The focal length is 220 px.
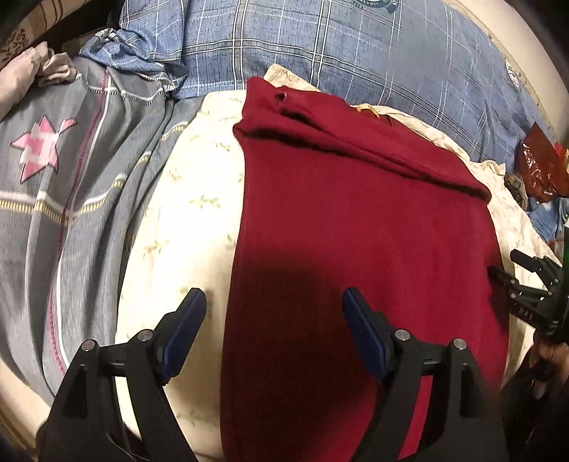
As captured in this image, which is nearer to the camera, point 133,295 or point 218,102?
point 133,295

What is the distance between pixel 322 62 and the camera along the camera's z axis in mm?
301

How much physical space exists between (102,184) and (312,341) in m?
0.236

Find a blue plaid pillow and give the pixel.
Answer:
(320, 45)

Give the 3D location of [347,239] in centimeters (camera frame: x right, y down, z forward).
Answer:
(5.4, 0.5, 15.4)

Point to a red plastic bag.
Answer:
(540, 171)

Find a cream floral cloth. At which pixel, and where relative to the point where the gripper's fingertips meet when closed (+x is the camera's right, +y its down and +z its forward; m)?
(185, 220), offset (-0.066, -0.044, 0.023)

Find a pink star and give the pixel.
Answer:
[40, 148]

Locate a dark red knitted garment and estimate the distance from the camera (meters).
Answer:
[363,226], 0.163 meters

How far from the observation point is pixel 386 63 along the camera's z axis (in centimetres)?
29.2

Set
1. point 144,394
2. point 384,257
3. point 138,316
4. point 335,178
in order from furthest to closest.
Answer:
1. point 335,178
2. point 384,257
3. point 138,316
4. point 144,394

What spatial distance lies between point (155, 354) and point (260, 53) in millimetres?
418

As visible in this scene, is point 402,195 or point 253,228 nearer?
point 253,228

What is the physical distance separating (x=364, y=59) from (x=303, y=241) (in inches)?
15.57

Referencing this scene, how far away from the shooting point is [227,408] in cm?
8.8

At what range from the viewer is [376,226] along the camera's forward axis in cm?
16.5

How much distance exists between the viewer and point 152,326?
113 millimetres

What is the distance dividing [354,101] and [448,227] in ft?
1.002

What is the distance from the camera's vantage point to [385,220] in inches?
6.74

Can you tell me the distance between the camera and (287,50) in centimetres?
28.7

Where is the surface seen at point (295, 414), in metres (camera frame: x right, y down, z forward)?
(0.012, 0.099, 0.088)

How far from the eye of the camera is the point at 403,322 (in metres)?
0.122
